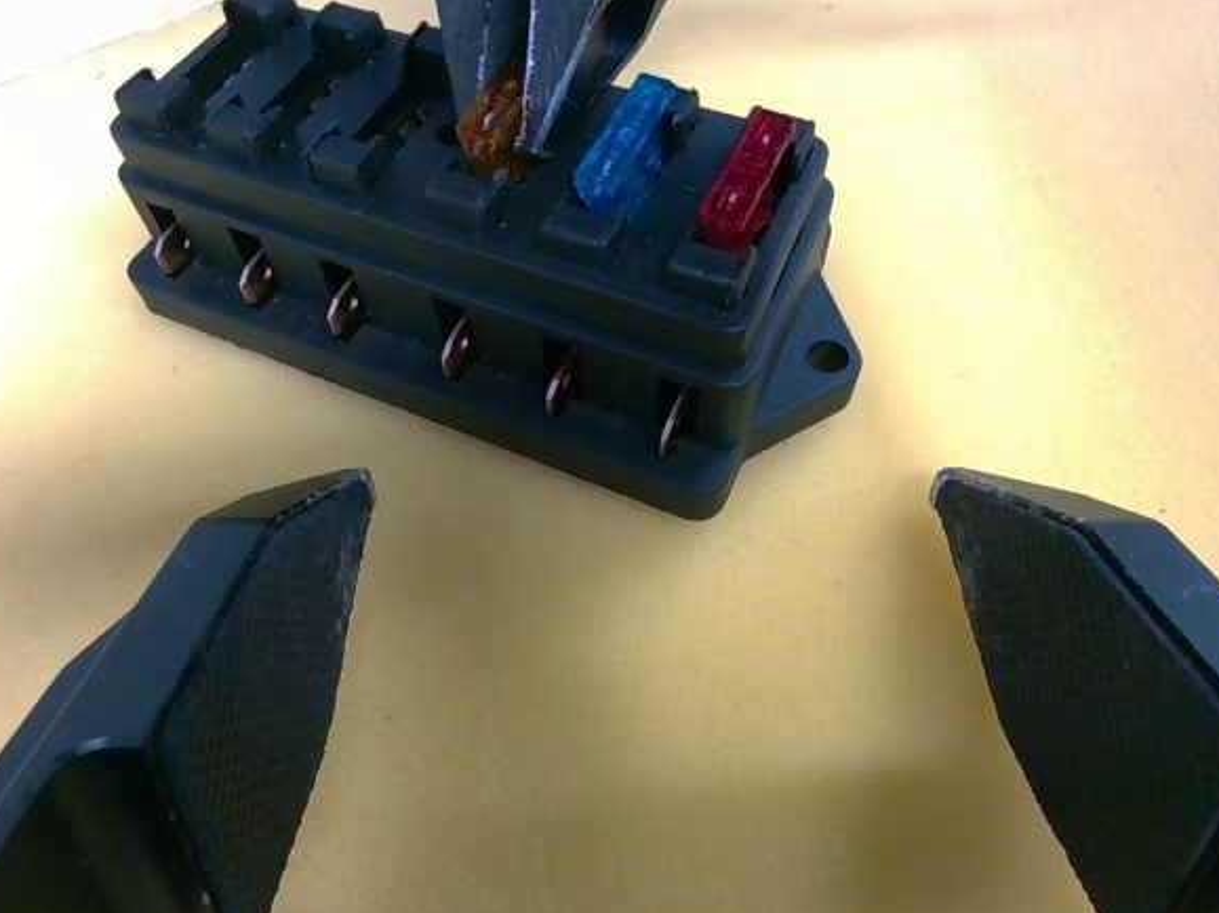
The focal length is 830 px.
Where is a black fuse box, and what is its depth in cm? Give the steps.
Position in the image: (327, 228)
Endpoints: (120, 149), (857, 350)
Span in pixels = √((857 - 120)² + (350 - 149)²) = 764 px
Actual span ≈ 10.8 cm
Distance from the camera = focal length × actual span / span in pixels = 830 × 10.8 / 764 = 11.7 cm
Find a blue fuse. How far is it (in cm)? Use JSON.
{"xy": [615, 171], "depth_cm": 9.8}
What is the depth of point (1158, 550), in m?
0.070
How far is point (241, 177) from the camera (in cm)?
11.0
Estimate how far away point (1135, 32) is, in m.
0.166
